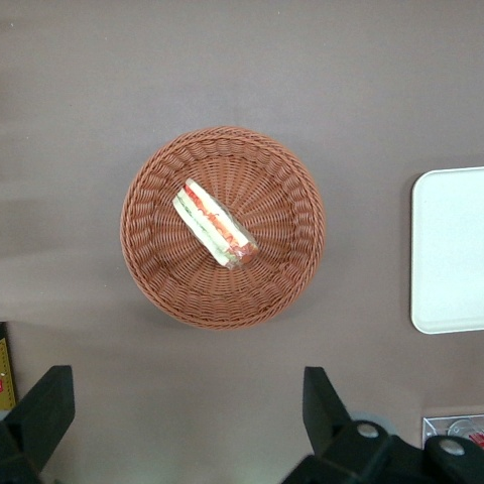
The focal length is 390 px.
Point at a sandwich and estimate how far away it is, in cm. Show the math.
Location: (215, 225)
Opposite edges: (198, 237), (226, 211)
Size in pixels = √((226 - 198)² + (237 - 211)²) = 38 px
Physical size ≈ 5.0 cm
Distance = focal length × physical size / size in pixels = 390 × 5.0 / 38 = 51.3 cm
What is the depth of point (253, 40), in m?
0.567
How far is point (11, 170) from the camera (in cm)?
59.7
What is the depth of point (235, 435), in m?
0.678
